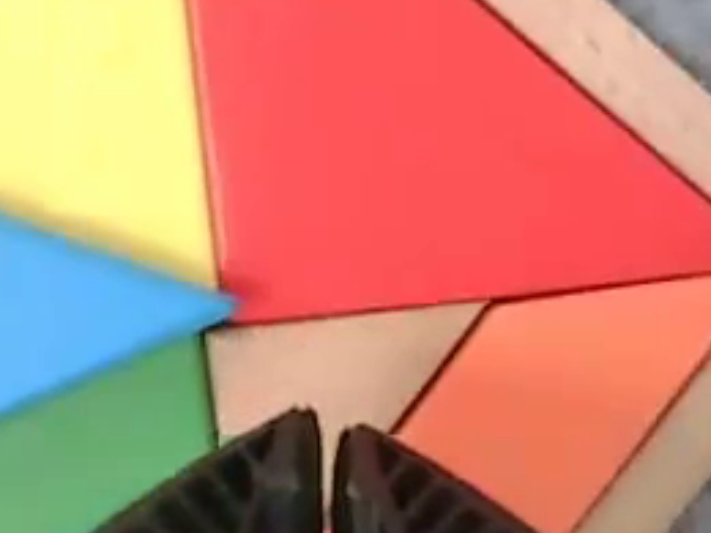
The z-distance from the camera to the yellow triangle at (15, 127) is 0.145 metres.
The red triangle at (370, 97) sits 0.149 metres from the camera.
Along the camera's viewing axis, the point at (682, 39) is 0.161 metres out.
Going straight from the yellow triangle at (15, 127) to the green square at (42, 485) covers 0.042 metres.
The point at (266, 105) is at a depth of 0.147 metres.
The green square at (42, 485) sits 0.149 metres from the camera.
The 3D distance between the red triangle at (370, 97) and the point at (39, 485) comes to 0.061 metres.
